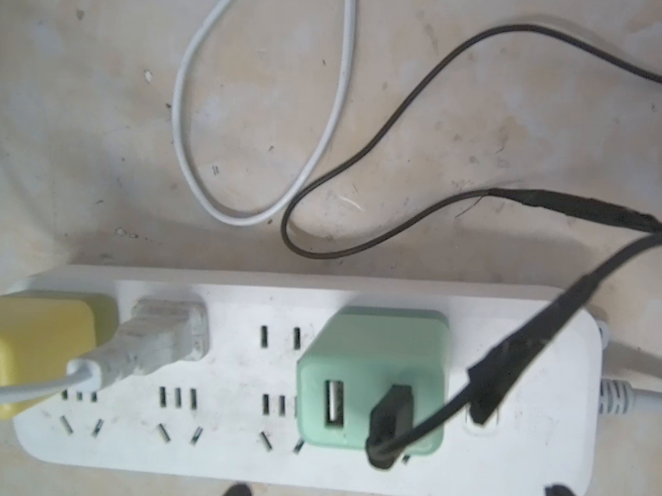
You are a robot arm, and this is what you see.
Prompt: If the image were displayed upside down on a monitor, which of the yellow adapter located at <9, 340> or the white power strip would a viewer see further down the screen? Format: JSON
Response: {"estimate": "the yellow adapter"}

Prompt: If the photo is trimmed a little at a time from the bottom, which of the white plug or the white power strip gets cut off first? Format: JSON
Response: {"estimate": "the white power strip"}

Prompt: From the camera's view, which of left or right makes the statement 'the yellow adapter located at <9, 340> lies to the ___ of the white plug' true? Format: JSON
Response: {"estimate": "left"}

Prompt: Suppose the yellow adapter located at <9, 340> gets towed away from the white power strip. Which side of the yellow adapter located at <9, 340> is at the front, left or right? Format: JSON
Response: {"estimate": "left"}

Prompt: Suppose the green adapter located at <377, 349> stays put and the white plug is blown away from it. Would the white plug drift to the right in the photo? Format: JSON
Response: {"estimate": "no"}

